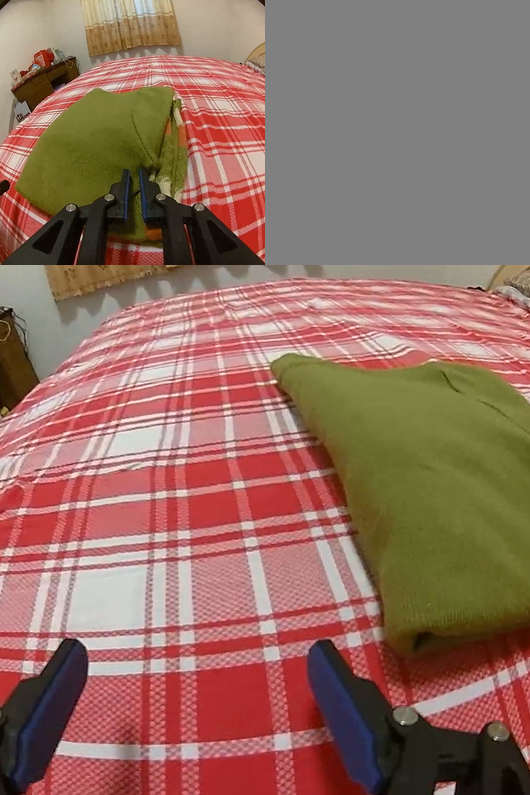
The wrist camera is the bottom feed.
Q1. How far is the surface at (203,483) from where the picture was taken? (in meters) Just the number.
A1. 0.235

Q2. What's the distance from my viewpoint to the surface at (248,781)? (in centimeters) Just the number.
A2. 10.9

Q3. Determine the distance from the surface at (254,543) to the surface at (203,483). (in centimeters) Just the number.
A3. 6.7

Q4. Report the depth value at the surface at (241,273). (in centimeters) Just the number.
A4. 169.7

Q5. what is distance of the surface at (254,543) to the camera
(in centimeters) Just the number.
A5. 19.3

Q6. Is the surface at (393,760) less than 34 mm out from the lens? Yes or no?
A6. No

